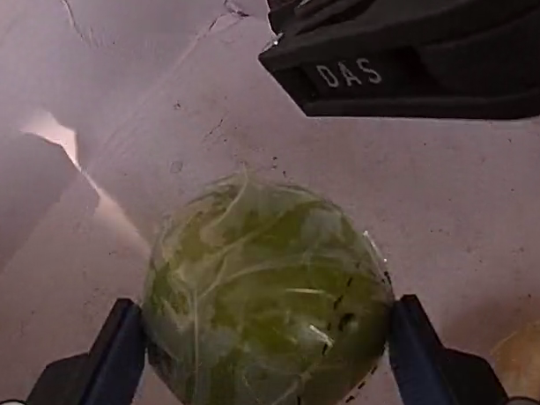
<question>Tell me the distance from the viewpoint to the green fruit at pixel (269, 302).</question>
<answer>Depth: 9.8cm.</answer>
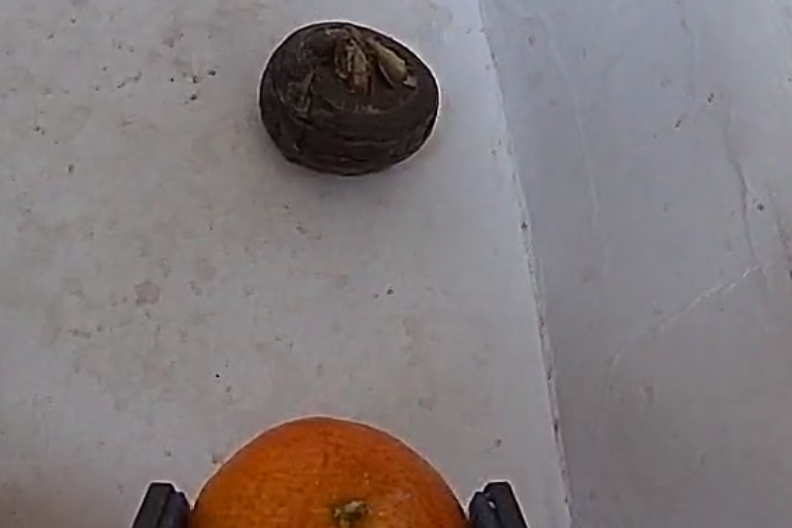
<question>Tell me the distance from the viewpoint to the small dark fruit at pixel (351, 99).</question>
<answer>Depth: 18.5cm.</answer>
